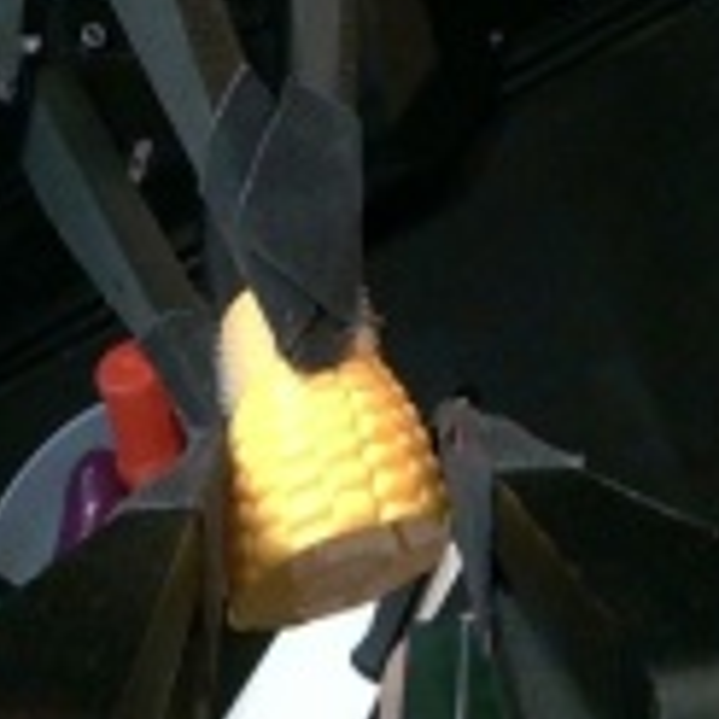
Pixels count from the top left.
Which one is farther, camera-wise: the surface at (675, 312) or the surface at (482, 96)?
surface at (482, 96)
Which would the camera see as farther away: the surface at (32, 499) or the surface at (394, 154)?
surface at (394, 154)
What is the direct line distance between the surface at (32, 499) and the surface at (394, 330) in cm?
18.6
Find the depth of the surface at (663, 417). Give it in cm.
38.2
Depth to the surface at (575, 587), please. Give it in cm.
9.1
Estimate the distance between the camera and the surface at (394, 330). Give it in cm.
46.6
